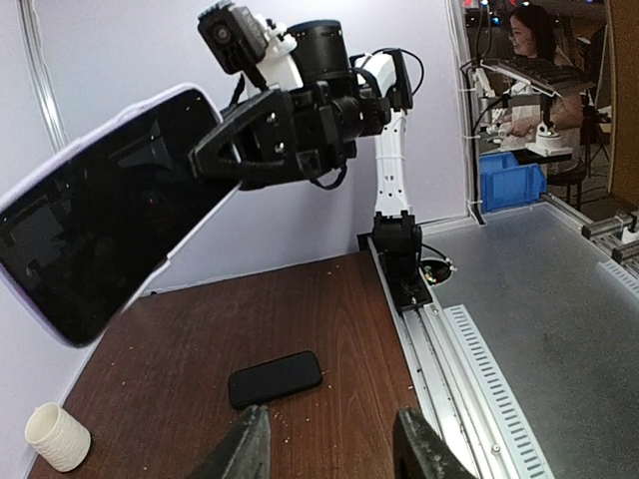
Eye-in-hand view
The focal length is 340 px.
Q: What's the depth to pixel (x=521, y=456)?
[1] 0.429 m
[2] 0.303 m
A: 2
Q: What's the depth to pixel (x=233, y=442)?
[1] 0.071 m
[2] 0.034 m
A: 1
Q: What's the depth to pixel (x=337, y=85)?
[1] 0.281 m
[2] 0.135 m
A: 1
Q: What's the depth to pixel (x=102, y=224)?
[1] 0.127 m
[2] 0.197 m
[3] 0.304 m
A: 1
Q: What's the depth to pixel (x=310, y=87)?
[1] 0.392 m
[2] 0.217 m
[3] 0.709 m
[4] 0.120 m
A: 2
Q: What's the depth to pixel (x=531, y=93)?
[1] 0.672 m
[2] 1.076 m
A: 1
